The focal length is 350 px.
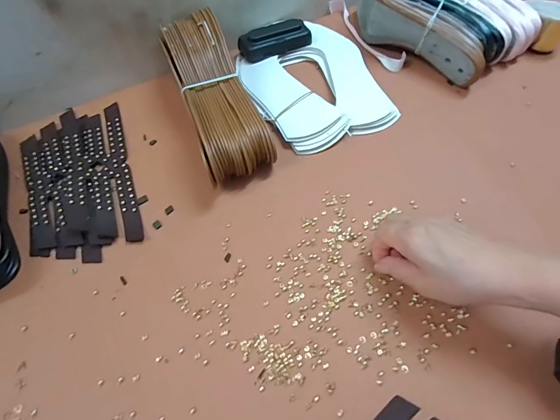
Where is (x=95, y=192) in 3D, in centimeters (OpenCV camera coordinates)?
(-20.6, -2.1, 38.1)

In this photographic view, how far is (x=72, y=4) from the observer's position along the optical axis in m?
0.39

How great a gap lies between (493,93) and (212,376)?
0.49 m

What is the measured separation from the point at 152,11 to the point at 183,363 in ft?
1.38

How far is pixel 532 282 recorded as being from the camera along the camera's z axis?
0.797 feet

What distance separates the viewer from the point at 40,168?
1.308 feet

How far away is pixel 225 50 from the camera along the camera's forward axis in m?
0.42

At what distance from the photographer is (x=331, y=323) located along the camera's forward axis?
322mm

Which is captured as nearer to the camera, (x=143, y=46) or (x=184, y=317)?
(x=184, y=317)

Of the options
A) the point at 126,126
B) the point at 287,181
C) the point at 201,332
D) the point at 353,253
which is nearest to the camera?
the point at 201,332

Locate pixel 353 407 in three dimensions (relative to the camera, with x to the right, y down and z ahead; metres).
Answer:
(0.058, 0.156, 0.287)

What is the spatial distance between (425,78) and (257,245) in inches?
13.51

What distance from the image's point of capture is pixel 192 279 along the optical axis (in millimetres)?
344

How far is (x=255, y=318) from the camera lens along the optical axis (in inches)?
12.79

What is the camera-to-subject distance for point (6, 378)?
0.29 m

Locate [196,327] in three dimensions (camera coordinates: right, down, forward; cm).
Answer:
(-7.6, 10.6, 32.0)

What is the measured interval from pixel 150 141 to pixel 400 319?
34.9 cm

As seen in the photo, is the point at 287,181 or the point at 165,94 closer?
the point at 287,181

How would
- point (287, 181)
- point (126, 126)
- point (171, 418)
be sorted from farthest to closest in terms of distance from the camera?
point (126, 126) → point (287, 181) → point (171, 418)

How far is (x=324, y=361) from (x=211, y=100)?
29.7cm

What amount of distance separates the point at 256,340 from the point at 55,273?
0.21 meters

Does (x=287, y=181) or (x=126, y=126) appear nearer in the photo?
(x=287, y=181)

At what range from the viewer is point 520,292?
24.8cm
